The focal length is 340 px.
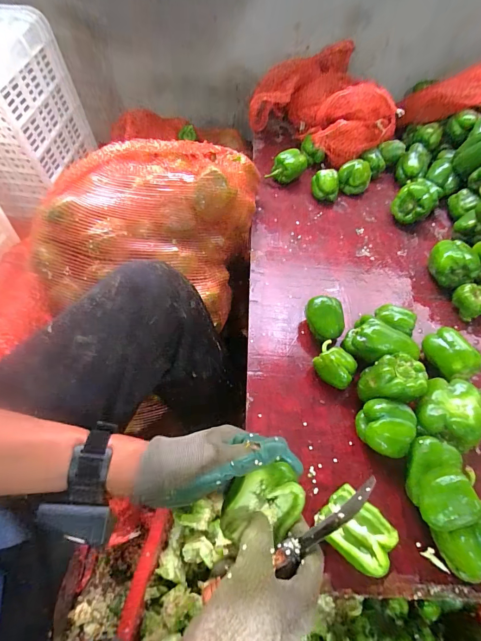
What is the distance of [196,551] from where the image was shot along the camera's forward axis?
496 millimetres

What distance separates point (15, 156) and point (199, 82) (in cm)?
60.6

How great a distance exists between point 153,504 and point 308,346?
0.337m

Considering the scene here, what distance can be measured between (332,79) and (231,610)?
1.144m

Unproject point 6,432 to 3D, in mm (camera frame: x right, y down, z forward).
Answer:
(-218, 104, 320)

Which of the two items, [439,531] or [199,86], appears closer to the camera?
[439,531]

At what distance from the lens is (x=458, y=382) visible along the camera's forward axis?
1.619 ft

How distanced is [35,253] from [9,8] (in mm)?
674

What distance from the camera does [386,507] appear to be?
44.3cm

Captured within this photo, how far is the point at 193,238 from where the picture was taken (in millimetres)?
633

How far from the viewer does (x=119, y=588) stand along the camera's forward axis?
0.645 m

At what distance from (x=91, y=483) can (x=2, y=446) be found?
0.286ft

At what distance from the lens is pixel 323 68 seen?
928mm

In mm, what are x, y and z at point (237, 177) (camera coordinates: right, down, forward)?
(-6, -288, 689)

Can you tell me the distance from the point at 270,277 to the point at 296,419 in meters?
0.283

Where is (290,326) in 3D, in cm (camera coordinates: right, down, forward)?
(8.6, 1.0, 59.5)

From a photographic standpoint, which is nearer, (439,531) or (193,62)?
(439,531)

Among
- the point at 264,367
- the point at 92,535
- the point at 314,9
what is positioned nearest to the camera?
the point at 92,535

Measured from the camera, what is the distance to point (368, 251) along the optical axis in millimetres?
729

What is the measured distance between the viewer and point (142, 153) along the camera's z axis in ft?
2.177

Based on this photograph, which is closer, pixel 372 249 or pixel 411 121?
pixel 372 249

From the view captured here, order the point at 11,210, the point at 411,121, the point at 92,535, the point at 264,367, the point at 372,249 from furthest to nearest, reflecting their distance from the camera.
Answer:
1. the point at 11,210
2. the point at 411,121
3. the point at 372,249
4. the point at 264,367
5. the point at 92,535

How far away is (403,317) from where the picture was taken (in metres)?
0.564
